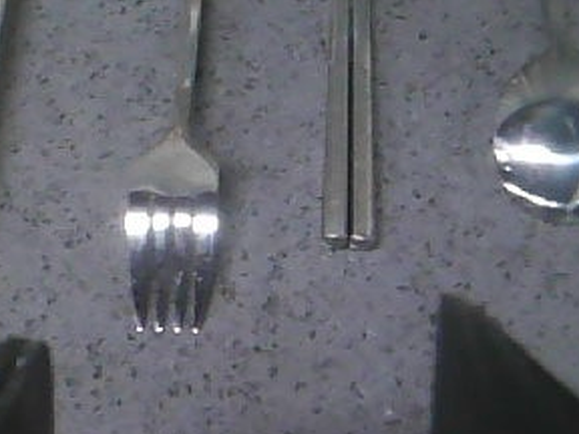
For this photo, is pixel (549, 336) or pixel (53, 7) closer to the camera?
Pixel (549, 336)
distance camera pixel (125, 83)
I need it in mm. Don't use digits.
Two hundred eighty-eight millimetres
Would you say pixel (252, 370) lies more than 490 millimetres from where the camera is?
No
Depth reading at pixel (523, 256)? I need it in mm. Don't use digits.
Two hundred sixty-five millimetres
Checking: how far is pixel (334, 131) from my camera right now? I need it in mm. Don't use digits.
Two hundred eighty millimetres
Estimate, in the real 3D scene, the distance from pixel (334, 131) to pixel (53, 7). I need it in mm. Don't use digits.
Ninety-eight millimetres
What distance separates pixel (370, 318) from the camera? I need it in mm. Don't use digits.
Two hundred fifty-seven millimetres
